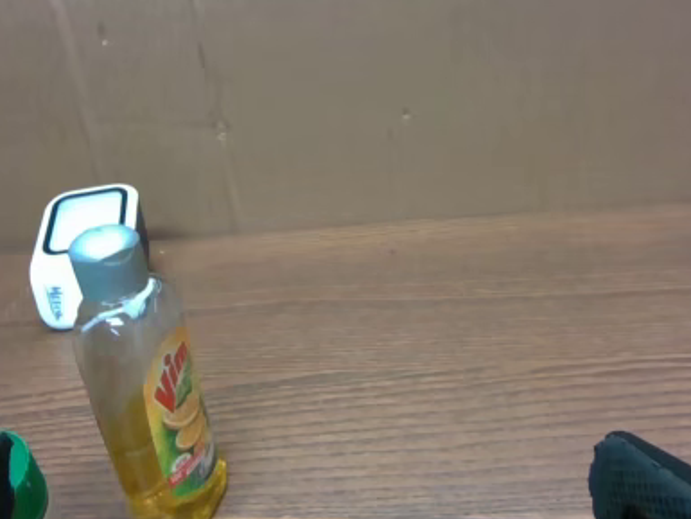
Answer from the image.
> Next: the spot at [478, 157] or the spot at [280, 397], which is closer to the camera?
The spot at [280, 397].
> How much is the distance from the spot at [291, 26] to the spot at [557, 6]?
Approx. 9.5 in.
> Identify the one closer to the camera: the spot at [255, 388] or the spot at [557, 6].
The spot at [255, 388].
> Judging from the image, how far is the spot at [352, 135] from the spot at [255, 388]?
Approx. 11.5 in.
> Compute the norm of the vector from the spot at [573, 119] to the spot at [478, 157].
Approx. 3.7 in.
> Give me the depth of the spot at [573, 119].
Approx. 22.3 in.
